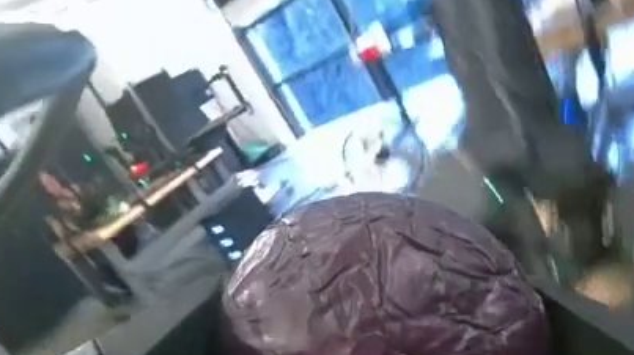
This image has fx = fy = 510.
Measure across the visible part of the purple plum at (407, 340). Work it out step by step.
True span ≈ 5.7 cm
Endpoints: (216, 340), (551, 340)
Span in pixels = 551 - 216 = 335 px
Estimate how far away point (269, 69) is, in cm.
428.6
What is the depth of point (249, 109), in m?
4.26
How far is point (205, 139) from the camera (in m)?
4.09
